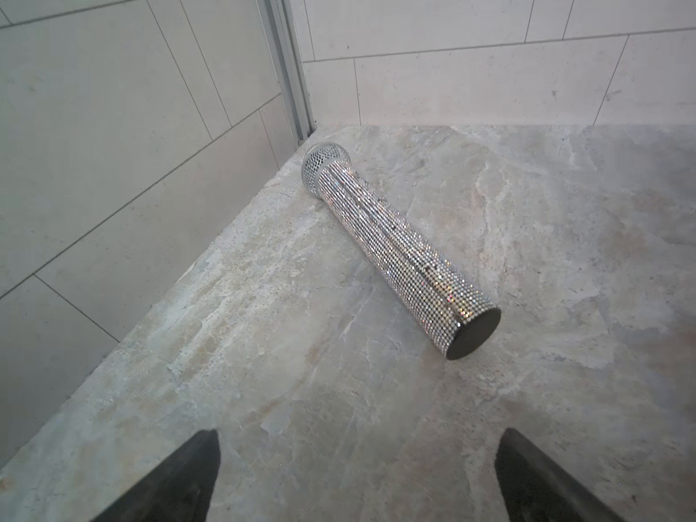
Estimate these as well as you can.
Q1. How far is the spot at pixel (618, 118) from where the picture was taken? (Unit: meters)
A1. approximately 0.323 meters

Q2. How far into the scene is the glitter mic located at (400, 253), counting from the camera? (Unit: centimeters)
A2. approximately 18.5 centimeters

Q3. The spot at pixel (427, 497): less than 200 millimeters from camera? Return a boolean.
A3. true

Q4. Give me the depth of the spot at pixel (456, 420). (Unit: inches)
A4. approximately 5.6 inches

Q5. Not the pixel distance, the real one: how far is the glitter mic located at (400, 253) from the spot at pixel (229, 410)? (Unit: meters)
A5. approximately 0.132 meters

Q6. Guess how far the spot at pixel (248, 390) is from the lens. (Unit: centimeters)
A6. approximately 17.3 centimeters

